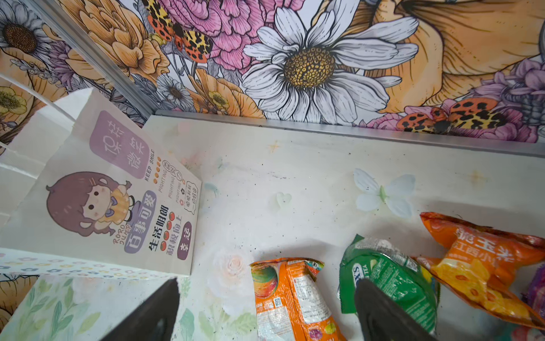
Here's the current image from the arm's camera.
(1) Seen from the camera, to align the gripper with the orange packet at (294,313), should I move the gripper right or left?
Solution: right
(2) On which side of the green packet at (373,261), right or left as the camera sees it, should a brace go so it doesn't tip when the gripper pulls it sideways?
Solution: left
(3) Which half of the frame is the better place to drop a tool that must not touch the part of the paper bag at (103,218), right or left?
Solution: right
